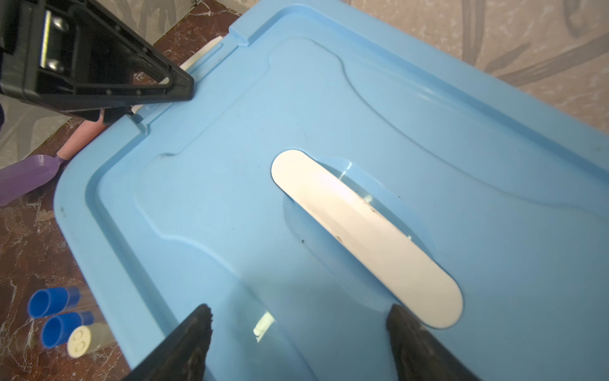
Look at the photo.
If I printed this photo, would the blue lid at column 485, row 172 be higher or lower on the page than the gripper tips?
higher

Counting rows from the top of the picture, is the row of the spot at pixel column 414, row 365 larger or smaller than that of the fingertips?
larger

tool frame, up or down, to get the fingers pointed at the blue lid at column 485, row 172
up

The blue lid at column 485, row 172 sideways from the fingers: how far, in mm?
right by 101mm

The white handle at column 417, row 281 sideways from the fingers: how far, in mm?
right by 56mm

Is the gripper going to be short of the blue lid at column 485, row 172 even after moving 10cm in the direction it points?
no

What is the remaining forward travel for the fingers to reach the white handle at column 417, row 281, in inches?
0.3in

